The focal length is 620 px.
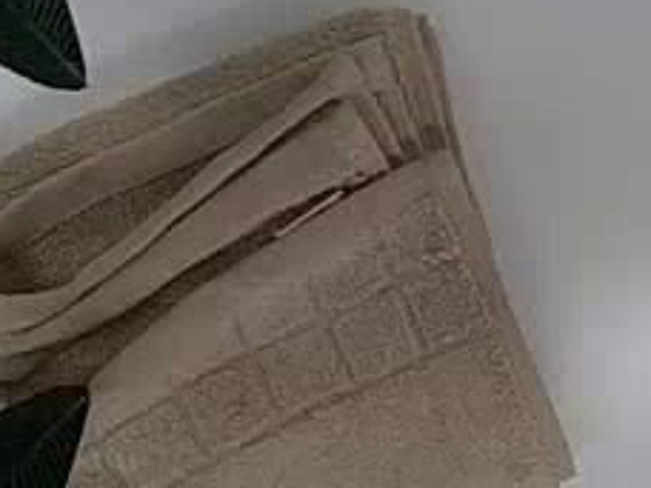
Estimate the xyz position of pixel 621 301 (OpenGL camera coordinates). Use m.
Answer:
(0.133, -0.026, -0.278)

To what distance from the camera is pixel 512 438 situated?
26.7 centimetres

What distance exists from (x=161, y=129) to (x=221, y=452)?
0.130 metres

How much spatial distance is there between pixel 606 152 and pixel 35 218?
22.8 centimetres

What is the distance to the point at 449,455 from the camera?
26.7 centimetres

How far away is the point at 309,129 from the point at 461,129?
0.220ft

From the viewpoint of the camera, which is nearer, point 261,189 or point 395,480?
point 261,189

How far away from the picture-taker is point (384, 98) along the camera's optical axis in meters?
0.229

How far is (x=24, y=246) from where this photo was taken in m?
0.228

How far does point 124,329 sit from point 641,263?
221 mm

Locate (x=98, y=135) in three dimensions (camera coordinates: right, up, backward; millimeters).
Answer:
(-84, 40, -230)

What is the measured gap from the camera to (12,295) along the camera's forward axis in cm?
22.1

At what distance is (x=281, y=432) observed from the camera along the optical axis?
25.4cm

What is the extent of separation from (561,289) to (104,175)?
19.6cm

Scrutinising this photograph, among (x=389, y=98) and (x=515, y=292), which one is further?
(x=515, y=292)

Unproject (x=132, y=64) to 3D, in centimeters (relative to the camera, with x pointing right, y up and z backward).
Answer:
(-7.3, 6.8, -23.3)

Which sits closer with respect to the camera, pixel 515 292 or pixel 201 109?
pixel 201 109

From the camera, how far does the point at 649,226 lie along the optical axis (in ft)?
0.885

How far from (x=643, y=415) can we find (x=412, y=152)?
17.7 centimetres

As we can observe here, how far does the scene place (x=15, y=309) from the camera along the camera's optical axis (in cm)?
21.9

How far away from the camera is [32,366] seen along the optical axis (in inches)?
9.17
